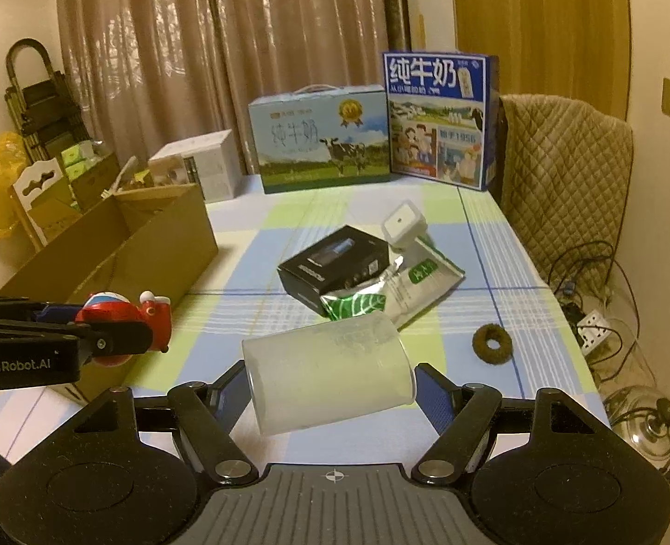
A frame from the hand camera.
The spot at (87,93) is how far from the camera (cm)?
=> 145.5 cm or so.
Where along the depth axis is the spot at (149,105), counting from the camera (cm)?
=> Its depth is about 149.0 cm.
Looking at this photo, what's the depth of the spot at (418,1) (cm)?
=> It's 83.8 cm away.
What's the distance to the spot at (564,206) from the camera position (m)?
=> The spot at (564,206) sits about 0.718 m away.
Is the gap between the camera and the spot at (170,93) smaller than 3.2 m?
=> yes
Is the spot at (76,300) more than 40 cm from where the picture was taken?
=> no
